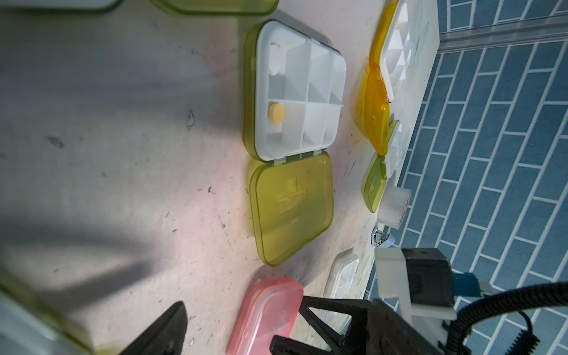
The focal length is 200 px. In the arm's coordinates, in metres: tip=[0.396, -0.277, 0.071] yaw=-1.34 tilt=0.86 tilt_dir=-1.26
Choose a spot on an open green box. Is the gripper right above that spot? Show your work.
Open green box: at (295, 91)
Spot straight below the gripper: (212, 250)
Offset right in the image ≈ 0.064 m
Offset up in the image ≈ 0.088 m
Image right, in the arm's axes = (cos(yaw), sin(yaw)) = (cos(-1.34), sin(-1.34)) = (0.229, -0.973)
Image up, in the arm's axes = (-sin(yaw), cos(yaw)) = (0.973, 0.229)
Move = offset right · image right + offset up · image up = 0.064 · (0.229, -0.973) + 0.088 · (0.973, 0.229) = (0.100, -0.042) m
Goal = tip + move = (0.396, -0.277) + (0.100, -0.042) = (0.496, -0.319) m
Distance to move = √(0.100² + (-0.042)²) = 0.108 m
Lined up (within 0.02 m)? 0.108 ≥ 0.02, so no
